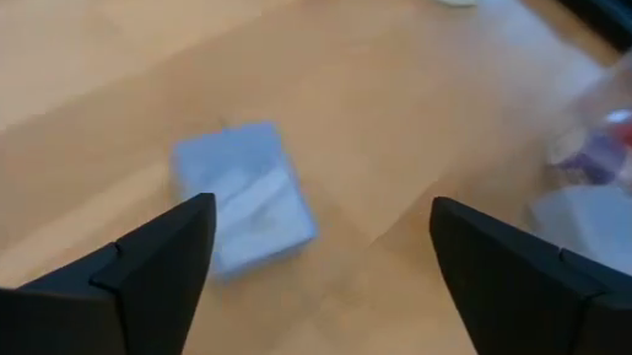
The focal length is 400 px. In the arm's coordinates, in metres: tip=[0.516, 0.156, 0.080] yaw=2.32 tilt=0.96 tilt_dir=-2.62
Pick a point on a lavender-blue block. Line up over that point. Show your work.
Lavender-blue block: at (246, 197)
Going straight down, the gripper lands at: (270, 262)
Error right in the picture ≈ -0.011 m
Error up in the picture ≈ 0.023 m
Picture right, in the arm's axes = (cos(yaw), sin(yaw)) = (cos(2.32), sin(2.32)) = (-0.681, 0.732)
Picture up, in the arm's axes = (-sin(yaw), cos(yaw)) = (-0.732, -0.681)
Move = error right × picture right + error up × picture up = -0.011 × (-0.681, 0.732) + 0.023 × (-0.732, -0.681) = (-0.009, -0.024) m
Target = tip + move = (0.516, 0.156) + (-0.009, -0.024) = (0.507, 0.132) m
Length of the move = √((-0.009)² + (-0.024)²) = 0.026 m
Lined up to begin with (within 0.02 m)? 0.026 ≥ 0.02, so no
